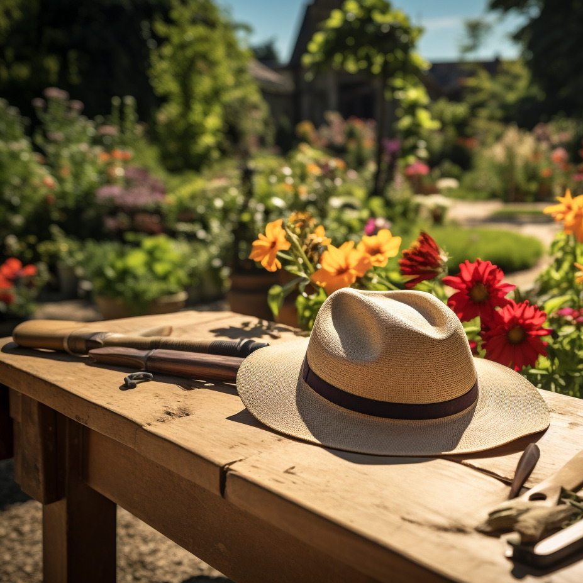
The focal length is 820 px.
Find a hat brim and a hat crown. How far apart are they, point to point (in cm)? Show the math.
Hat brim: pixel (383, 434), depth ≈ 81.0 cm
Hat crown: pixel (392, 346), depth ≈ 81.6 cm
Offset in the image plane ≈ 8.7 cm
Depth offset = 81.6 - 81.0 = 0.6 cm
Straight-line distance = sqrt(offset in the image plane^2 + depth offset^2) = sqrt(8.7^2 + 0.6^2) = 8.7 cm
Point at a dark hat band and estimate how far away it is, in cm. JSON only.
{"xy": [388, 406], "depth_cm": 82.1}
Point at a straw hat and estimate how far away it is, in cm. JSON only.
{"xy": [388, 380], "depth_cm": 81.4}
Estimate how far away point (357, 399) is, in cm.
82.1
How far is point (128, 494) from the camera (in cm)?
99.3
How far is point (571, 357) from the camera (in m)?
1.189
